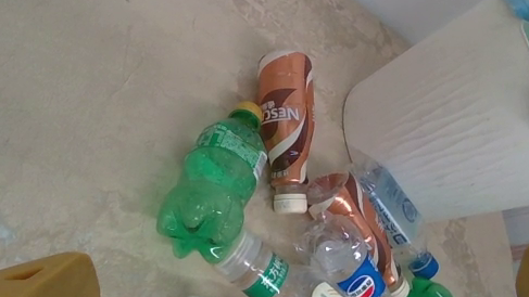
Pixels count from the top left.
Input: If this photo were mirrored horizontally, which would appear on the right, the green bottle @ (x=201, y=212) or the brown-orange bottle @ (x=286, y=86)? Format: JSON
Output: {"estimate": "the green bottle"}
Input: To correct an aim that landed on the brown-orange bottle @ (x=286, y=86) when the green bottle @ (x=201, y=212) was the target, which way in the image should it move, right or left? Format: JSON
Output: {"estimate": "left"}
Input: Suppose you tipped the photo onto its side so its top edge faced right. Which of the green bottle @ (x=201, y=212) or the brown-orange bottle @ (x=286, y=86) would sit nearer the left edge? Format: JSON
Output: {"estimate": "the green bottle"}
